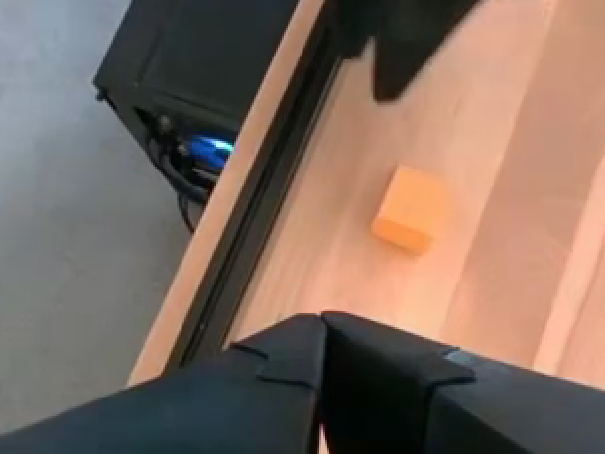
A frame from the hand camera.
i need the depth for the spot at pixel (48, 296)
1140 mm
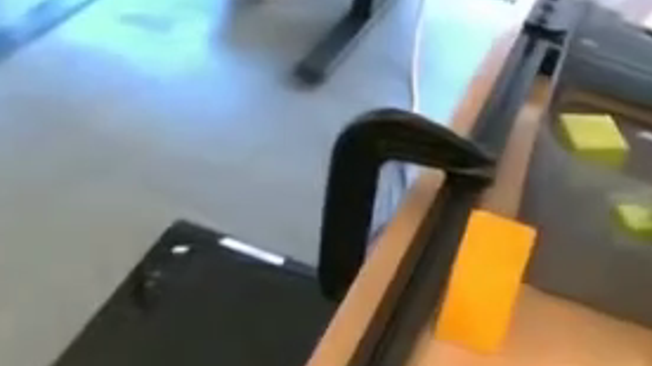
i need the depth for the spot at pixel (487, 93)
464 mm
